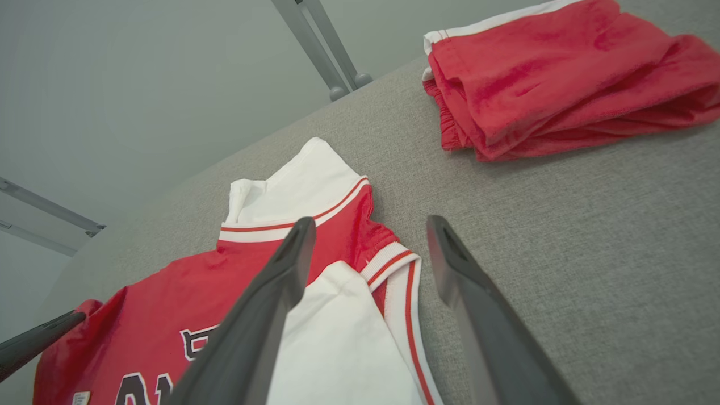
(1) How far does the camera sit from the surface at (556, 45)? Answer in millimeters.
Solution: 205 millimeters
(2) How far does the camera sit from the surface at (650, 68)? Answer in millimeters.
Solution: 142 millimeters
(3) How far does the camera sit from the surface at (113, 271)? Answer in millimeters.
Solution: 381 millimeters
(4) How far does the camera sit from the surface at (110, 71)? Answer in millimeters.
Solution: 589 millimeters
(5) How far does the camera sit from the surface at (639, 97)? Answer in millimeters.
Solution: 141 millimeters
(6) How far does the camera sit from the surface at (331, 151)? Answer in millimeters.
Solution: 287 millimeters
